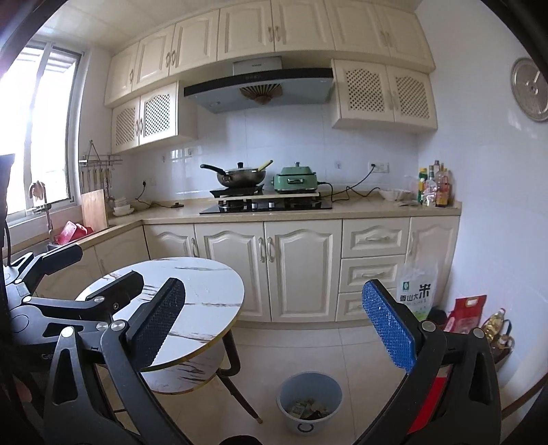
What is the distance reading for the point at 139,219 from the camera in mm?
1180

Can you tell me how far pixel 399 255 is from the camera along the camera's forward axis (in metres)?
1.054

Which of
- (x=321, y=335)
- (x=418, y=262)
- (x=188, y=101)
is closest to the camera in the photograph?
(x=418, y=262)

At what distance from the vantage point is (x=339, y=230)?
1.060 metres

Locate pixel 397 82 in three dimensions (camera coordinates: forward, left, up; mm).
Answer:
(1006, -837, 929)

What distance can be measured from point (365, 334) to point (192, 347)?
1198 millimetres

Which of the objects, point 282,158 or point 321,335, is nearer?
point 321,335

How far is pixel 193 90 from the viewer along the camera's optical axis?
1.042 meters

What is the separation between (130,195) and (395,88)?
230.4cm

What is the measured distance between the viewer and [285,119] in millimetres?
1444

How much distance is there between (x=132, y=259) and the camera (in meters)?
1.090

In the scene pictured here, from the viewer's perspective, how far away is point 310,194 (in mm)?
1124

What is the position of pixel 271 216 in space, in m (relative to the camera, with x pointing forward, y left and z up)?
(1.075, 0.008, 0.020)

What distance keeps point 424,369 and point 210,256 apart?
1.211 metres

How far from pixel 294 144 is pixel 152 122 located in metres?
1.084

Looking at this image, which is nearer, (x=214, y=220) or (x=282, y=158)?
(x=214, y=220)

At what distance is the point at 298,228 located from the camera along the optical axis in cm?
107.9
